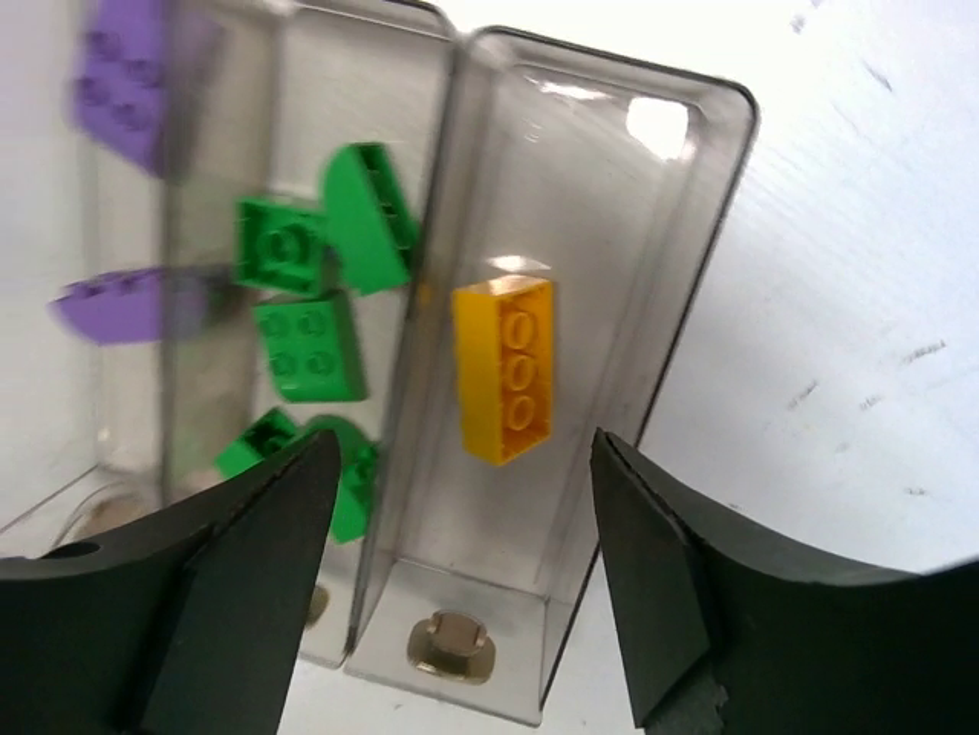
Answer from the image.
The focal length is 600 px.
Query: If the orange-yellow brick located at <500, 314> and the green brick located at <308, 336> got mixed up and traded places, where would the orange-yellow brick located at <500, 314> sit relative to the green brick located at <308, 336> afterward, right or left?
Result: left
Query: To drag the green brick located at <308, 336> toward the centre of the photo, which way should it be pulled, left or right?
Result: right
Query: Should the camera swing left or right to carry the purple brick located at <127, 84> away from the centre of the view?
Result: right
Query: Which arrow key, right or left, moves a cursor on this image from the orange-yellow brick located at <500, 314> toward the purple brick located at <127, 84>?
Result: left
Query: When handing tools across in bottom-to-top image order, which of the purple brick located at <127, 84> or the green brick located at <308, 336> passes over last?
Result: the purple brick
